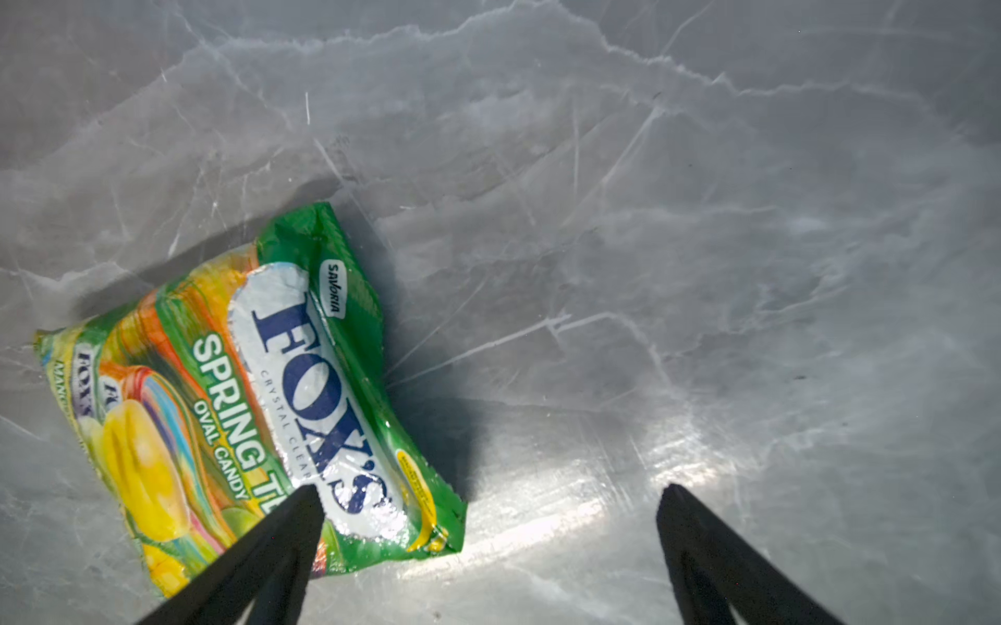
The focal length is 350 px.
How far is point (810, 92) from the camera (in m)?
0.111
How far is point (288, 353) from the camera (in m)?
0.123
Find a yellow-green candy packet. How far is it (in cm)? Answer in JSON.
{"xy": [244, 389], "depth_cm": 12.5}
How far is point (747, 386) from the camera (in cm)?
12.0
